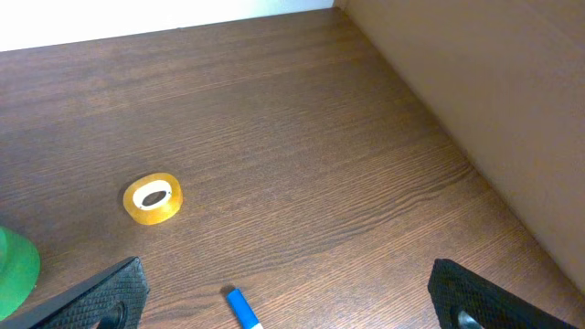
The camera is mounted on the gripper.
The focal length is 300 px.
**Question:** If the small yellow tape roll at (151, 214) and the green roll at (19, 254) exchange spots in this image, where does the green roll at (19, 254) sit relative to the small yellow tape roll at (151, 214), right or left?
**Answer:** Right.

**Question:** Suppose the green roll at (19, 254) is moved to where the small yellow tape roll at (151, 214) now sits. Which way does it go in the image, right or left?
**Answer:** Right.

